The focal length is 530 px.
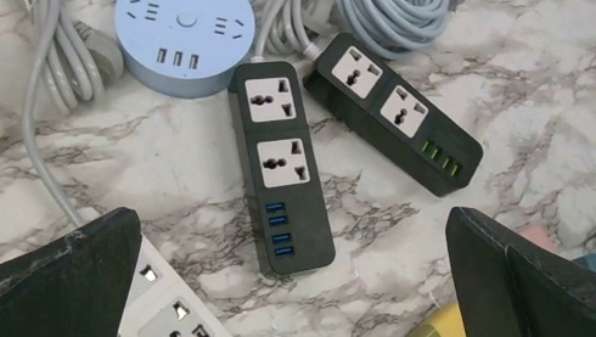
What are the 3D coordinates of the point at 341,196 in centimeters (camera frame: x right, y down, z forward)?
(3.5, 2.2, 42.5)

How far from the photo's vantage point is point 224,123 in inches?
16.67

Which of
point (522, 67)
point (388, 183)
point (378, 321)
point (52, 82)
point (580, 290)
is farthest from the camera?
point (522, 67)

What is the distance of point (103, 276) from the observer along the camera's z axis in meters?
0.125

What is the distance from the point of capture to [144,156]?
1.304ft

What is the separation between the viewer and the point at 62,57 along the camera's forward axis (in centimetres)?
37.6

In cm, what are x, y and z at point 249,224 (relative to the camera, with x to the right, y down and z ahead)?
(-3.5, 4.2, 39.8)

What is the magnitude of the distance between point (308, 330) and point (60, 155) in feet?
0.712

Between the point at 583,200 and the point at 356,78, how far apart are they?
0.838ft

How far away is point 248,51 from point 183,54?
54mm

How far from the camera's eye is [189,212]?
39.0cm

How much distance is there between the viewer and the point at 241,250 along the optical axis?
1.276ft

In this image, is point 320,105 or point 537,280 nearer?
point 537,280

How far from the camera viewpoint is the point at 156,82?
0.406 meters

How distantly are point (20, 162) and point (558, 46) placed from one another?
52.9cm

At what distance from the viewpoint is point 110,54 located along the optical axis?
1.267 feet

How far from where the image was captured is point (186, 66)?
1.312ft

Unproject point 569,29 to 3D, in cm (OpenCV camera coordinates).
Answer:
(30.7, -15.6, 57.4)

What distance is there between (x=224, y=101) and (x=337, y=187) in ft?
0.379

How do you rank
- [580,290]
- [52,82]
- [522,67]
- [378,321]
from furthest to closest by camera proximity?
[522,67] → [378,321] → [52,82] → [580,290]

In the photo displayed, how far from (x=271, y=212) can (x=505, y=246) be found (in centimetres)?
26.9

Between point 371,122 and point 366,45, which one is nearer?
point 371,122
